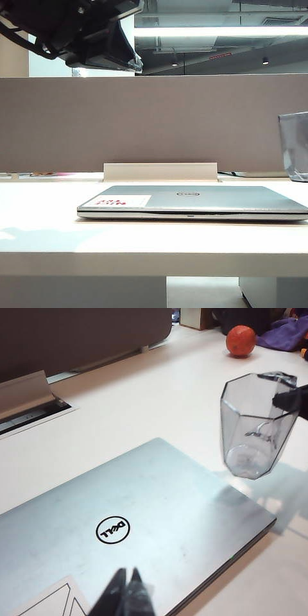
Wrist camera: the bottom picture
Q: Figure out the distance from the fingertips to the laptop lid seen at [139, 513]. Answer in cm.
A: 26.5
